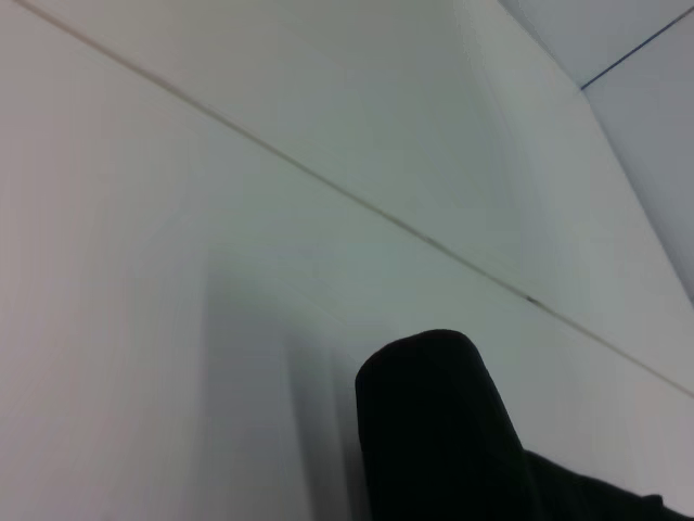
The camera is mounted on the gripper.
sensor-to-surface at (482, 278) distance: 0.394 m.
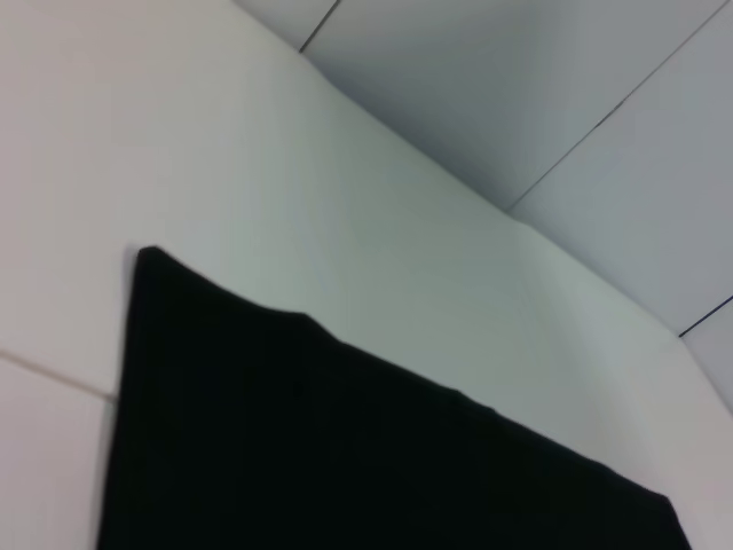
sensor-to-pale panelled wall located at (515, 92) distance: 0.867 m.
